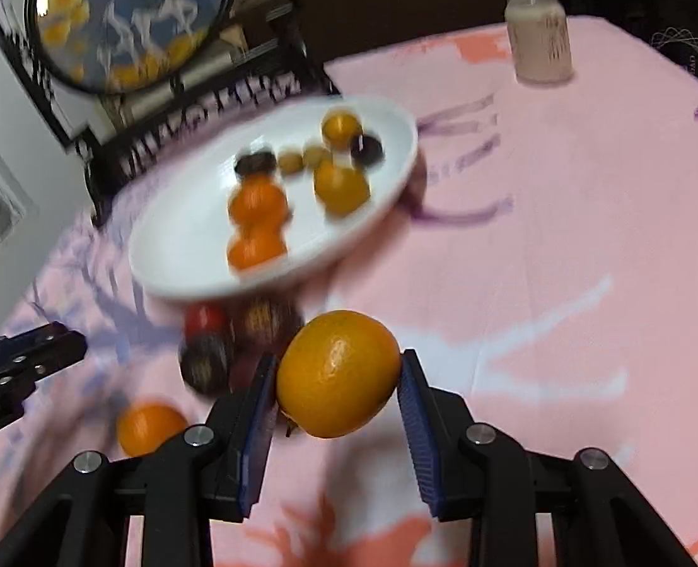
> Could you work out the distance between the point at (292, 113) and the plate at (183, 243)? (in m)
0.178 m
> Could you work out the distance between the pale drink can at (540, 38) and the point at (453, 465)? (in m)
0.377 m
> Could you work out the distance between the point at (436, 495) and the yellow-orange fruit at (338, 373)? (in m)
0.047 m
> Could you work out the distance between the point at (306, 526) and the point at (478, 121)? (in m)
0.321 m
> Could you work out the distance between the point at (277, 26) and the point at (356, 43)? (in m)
0.716 m
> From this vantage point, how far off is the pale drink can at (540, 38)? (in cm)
28.2 cm
